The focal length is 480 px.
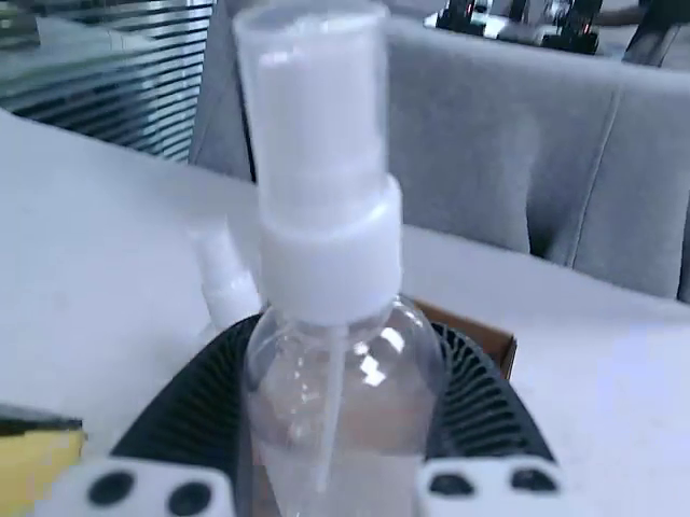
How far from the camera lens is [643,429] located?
1.114 ft

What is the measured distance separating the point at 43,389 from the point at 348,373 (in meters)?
0.29

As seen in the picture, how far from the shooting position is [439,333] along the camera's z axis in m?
0.12

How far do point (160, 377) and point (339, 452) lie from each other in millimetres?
265

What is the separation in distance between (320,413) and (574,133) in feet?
1.29

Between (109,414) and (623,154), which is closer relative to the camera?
(109,414)

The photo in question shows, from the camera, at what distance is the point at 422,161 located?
0.48 meters

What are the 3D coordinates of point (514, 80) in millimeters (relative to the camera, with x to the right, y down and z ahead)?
(133, -149, 407)

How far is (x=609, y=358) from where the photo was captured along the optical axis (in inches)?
15.51

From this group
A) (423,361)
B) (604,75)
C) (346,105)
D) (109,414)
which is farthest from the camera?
(604,75)

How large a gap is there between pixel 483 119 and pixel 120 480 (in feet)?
1.39

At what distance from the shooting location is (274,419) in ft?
0.31

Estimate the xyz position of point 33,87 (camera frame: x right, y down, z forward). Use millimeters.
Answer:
(-491, -261, 742)

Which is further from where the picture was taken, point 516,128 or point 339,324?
point 516,128

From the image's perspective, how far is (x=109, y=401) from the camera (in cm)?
30.1

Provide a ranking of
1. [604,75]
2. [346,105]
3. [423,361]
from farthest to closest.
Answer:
[604,75] > [423,361] > [346,105]

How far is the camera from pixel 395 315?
0.325ft

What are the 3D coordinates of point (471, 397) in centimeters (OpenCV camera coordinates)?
(2.3, 2.7, 9.5)

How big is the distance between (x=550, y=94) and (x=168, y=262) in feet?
1.16

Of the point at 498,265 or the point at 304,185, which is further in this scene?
the point at 498,265

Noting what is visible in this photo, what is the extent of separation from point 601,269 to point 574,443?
200 mm

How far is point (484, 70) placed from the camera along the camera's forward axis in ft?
1.36

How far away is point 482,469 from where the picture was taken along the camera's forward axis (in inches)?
3.07
